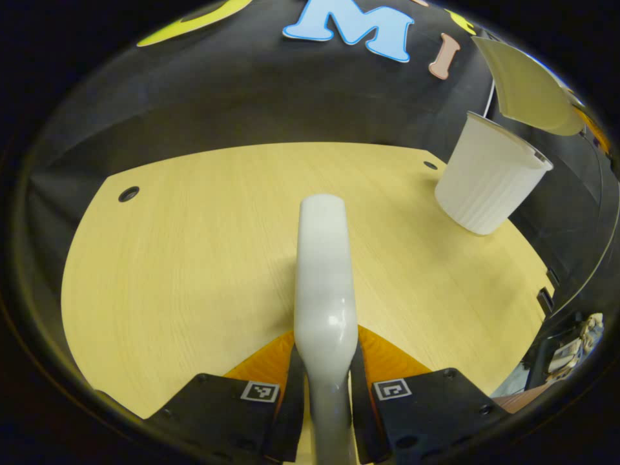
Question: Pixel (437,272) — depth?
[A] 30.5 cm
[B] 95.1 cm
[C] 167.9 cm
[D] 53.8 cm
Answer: A

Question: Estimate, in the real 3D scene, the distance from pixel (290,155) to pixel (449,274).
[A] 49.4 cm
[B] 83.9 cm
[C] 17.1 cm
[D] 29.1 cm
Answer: A

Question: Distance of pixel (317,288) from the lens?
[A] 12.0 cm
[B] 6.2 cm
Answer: A

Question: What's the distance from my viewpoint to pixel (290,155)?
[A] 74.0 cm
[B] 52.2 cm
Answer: B

